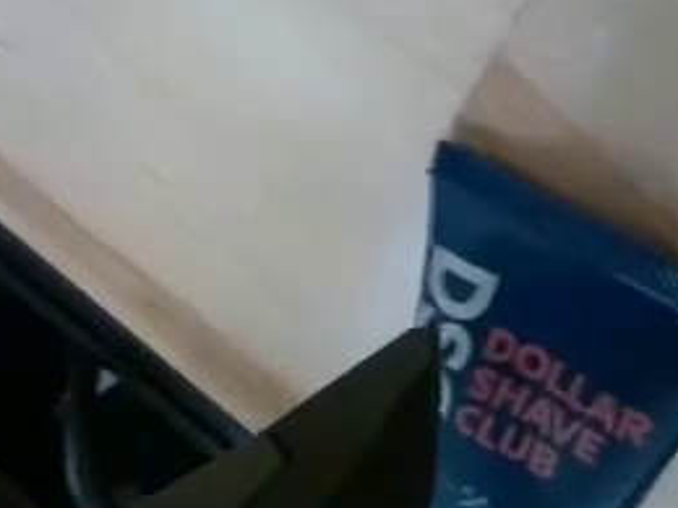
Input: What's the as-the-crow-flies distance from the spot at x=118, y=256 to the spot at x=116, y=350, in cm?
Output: My estimate is 2.8 cm.
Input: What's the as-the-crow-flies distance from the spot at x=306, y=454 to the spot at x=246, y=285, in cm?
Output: My estimate is 7.2 cm.
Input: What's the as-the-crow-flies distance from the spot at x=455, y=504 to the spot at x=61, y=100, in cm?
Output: My estimate is 8.8 cm.
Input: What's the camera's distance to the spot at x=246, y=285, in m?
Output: That's 0.144 m.
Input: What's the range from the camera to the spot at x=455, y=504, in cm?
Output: It's 11.4 cm away.
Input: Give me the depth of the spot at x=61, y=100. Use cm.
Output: The depth is 14.5 cm.
